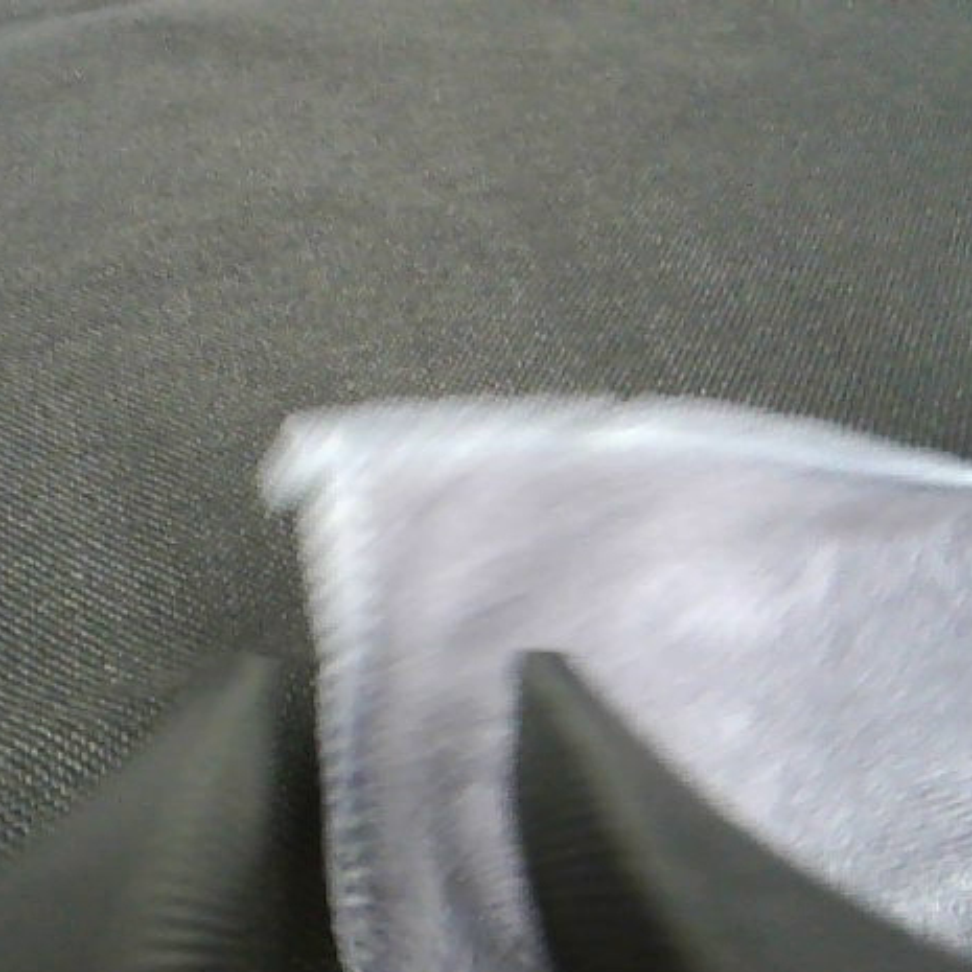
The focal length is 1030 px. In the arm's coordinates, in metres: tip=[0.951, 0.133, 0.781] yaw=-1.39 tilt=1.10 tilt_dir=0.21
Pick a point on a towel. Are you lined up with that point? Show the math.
Towel: at (810, 607)
Where the gripper would land if lowered straight down: (394, 883)
Gap right in the picture: about 0.074 m
Gap up in the picture: about 0.048 m
Picture right, in the arm's axes = (cos(yaw), sin(yaw)) = (cos(-1.39), sin(-1.39)) = (0.180, -0.984)
Picture up, in the arm's axes = (-sin(yaw), cos(yaw)) = (0.984, 0.180)
Move = gap right * picture right + gap up * picture up = 0.074 * (0.180, -0.984) + 0.048 * (0.984, 0.180) = (0.061, -0.064) m
Target = tip + move = (0.951, 0.133) + (0.061, -0.064) = (1.012, 0.069) m
Length of the move = sqrt(0.061^2 + (-0.064)^2) = 0.088 m
Lined up (within 0.02 m)? 0.088 >= 0.02, so no
